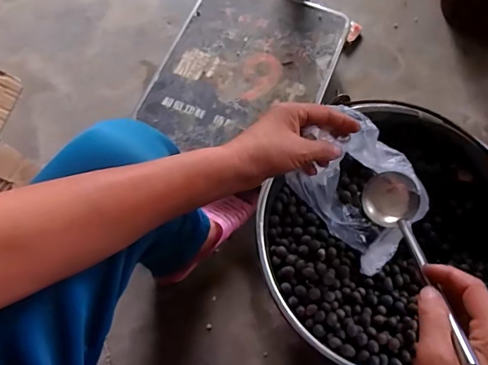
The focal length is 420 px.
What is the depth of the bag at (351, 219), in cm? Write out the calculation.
Edge pixels: (305, 131), (398, 244)
Physical size ≈ 16.8 cm
Apparent size = √((398 - 305)² + (244 - 131)²) = 146 px
Depth = focal length · physical size / apparent size = 420 · 16.8 / 146 = 48.3 cm
